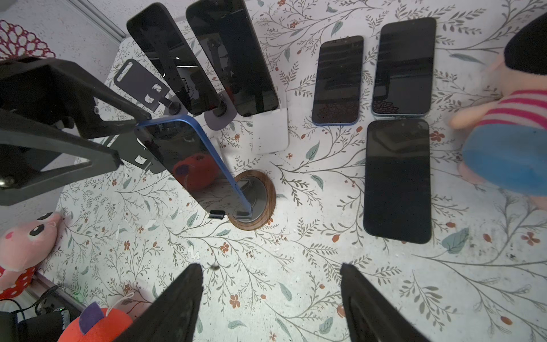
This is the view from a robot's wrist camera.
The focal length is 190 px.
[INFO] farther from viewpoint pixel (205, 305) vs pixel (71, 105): pixel (205, 305)
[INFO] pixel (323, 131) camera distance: 30.7 cm
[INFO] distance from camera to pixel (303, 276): 26.3 cm
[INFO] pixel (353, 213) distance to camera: 26.0 cm
